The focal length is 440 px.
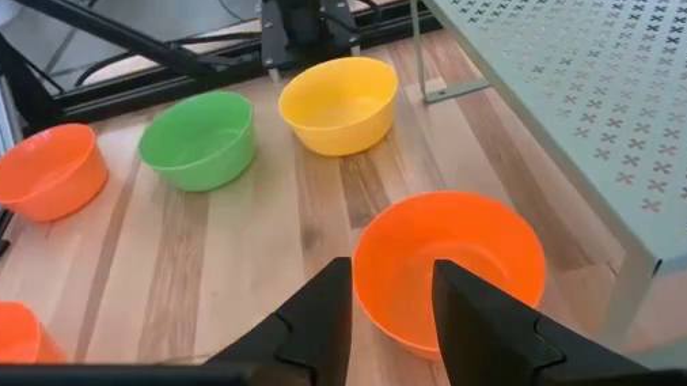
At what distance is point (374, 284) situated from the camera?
1.004 feet

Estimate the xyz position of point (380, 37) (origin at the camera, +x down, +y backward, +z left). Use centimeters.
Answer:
(-19.9, -56.9, -4.8)

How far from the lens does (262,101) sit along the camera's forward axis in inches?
21.23

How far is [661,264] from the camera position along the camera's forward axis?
0.152 m

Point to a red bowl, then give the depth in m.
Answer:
(401, 265), 0.326 m

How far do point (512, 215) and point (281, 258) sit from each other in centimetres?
18.4

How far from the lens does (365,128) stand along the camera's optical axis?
1.332ft

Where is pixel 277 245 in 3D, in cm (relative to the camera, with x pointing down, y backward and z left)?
(4.4, -37.7, 5.6)

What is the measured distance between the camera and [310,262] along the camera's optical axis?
35.6 centimetres

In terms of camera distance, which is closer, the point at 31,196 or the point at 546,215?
the point at 546,215

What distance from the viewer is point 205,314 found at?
0.343 m

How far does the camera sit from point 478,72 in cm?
48.4

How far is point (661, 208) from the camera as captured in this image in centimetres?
16.5

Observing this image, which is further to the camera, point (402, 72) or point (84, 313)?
point (402, 72)

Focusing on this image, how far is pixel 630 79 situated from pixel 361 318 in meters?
0.217

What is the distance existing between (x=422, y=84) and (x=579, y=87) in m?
0.248

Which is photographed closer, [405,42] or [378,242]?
[378,242]

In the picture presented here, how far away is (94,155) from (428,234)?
1.170ft
